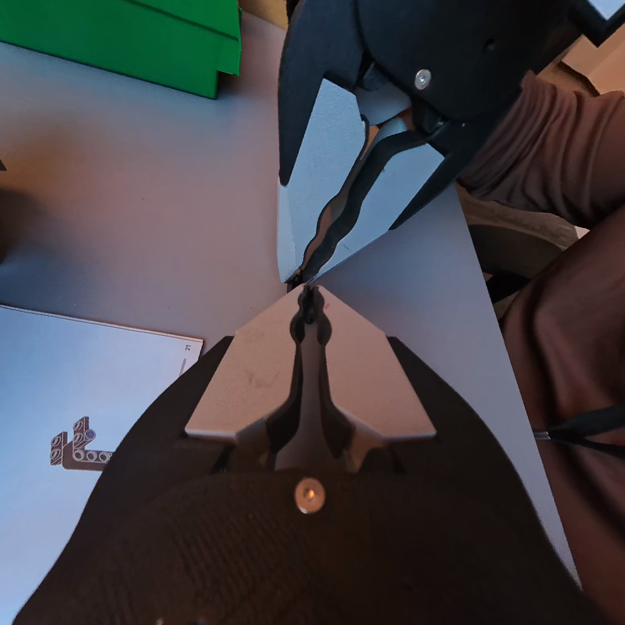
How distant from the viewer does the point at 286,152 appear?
0.351 feet

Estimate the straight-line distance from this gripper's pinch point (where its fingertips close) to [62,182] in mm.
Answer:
169

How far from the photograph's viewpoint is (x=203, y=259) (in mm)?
173

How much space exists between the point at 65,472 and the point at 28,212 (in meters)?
0.14

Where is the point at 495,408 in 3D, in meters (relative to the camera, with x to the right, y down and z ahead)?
(0.140, 0.073, 0.200)

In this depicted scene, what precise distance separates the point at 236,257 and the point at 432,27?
14.4 cm

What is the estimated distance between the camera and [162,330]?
147 millimetres

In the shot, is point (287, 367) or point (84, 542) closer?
point (84, 542)

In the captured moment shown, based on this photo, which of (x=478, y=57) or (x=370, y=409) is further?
(x=478, y=57)

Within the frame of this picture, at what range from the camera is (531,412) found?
0.854 feet

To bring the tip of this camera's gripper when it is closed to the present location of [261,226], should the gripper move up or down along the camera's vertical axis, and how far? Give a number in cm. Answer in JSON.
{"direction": "up", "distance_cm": 5.1}

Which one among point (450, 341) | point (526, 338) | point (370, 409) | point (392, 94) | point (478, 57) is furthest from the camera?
point (526, 338)

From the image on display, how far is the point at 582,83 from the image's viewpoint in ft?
11.44

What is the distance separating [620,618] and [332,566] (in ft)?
0.99

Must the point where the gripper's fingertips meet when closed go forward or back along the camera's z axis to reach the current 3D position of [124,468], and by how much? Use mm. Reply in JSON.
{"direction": "back", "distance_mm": 95}

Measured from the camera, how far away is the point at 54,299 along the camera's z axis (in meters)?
0.14

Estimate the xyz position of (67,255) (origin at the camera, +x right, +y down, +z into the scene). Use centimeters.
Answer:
(-13.7, -3.2, 14.7)

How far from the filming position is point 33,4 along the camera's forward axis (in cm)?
17.4

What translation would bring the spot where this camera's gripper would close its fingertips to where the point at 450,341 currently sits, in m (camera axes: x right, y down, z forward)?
(0.113, 0.039, 0.062)

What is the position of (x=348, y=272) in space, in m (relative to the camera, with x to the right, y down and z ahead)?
(0.029, -0.032, 0.209)

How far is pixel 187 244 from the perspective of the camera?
17.4 centimetres

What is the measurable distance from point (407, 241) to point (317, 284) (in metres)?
0.11

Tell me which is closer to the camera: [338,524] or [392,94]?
[338,524]

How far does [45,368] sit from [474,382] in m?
0.27

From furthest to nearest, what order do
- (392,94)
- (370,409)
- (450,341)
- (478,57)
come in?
(450,341), (392,94), (478,57), (370,409)

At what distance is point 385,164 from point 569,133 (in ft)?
0.99

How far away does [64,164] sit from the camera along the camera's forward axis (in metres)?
0.17
